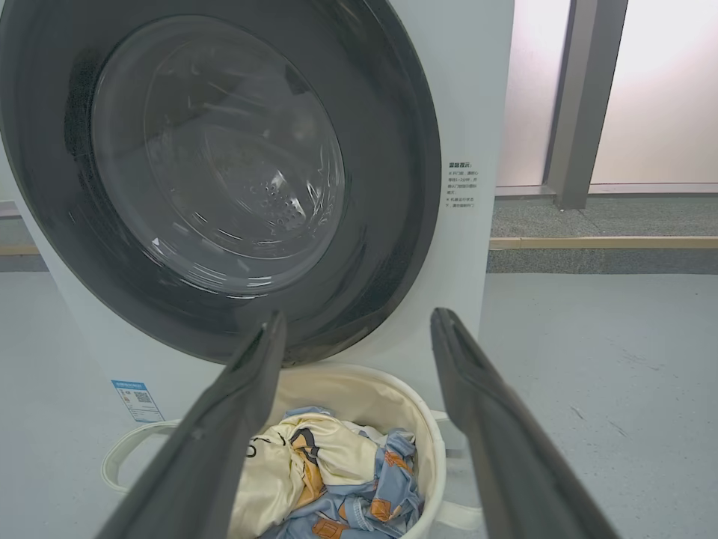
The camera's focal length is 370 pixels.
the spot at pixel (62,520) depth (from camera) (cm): 55.6
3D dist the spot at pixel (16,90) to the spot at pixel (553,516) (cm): 54.7
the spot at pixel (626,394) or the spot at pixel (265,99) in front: spot at pixel (265,99)
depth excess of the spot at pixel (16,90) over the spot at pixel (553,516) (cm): 31.3
